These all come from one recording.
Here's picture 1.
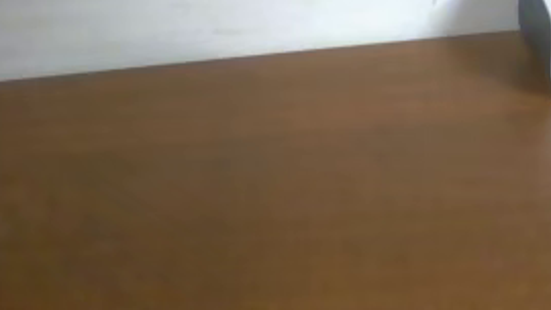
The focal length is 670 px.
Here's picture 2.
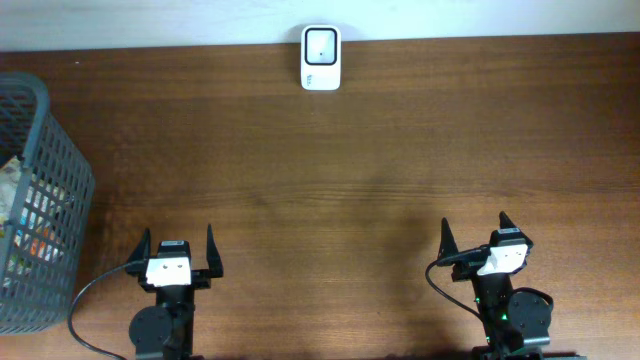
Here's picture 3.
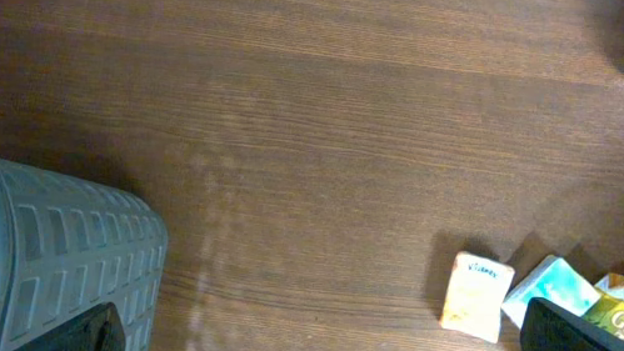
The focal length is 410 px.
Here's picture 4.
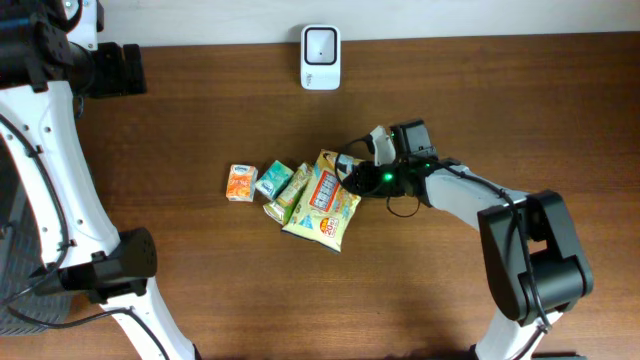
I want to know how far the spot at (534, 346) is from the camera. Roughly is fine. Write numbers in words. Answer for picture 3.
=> Eighty-nine millimetres
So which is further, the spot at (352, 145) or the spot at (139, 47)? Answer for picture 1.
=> The spot at (139, 47)
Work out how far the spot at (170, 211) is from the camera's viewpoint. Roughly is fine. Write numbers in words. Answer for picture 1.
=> Four hundred twenty-six millimetres
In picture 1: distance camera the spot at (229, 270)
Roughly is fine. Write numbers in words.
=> Three hundred seventy-three millimetres
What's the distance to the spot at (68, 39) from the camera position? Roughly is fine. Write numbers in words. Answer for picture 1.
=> Six hundred twenty-four millimetres
